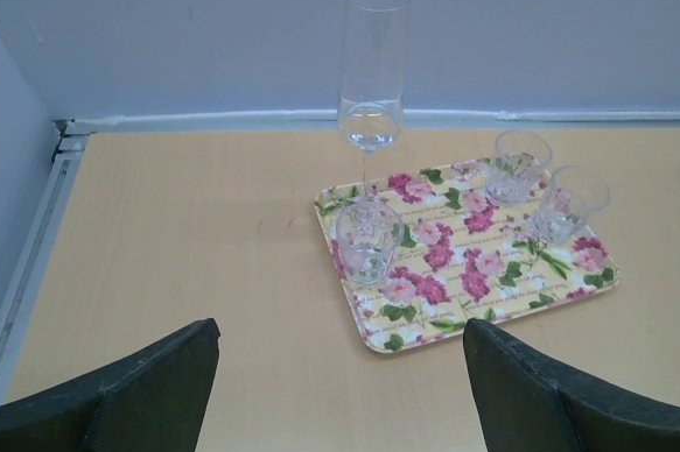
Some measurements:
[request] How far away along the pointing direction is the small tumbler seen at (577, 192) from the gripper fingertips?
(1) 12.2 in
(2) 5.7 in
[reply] (1) 12.2 in
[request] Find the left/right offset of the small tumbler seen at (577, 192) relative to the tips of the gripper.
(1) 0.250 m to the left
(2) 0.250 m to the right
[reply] (2) 0.250 m to the right
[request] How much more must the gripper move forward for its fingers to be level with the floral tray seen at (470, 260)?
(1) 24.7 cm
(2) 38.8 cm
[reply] (1) 24.7 cm
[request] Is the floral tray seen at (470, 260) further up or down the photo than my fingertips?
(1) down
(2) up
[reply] (2) up
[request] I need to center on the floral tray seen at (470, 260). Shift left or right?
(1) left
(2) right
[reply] (2) right
